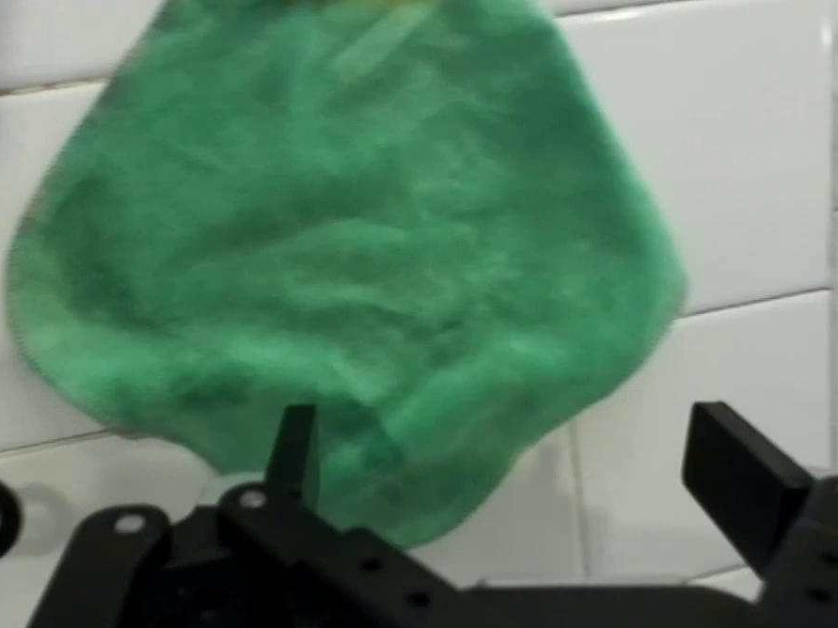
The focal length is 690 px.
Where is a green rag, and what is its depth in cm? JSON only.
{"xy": [354, 263], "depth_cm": 24.1}
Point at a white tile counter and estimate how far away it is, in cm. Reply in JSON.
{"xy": [711, 141], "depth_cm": 25.1}
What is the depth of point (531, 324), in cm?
24.5
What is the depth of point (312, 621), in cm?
9.5
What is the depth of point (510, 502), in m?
0.266
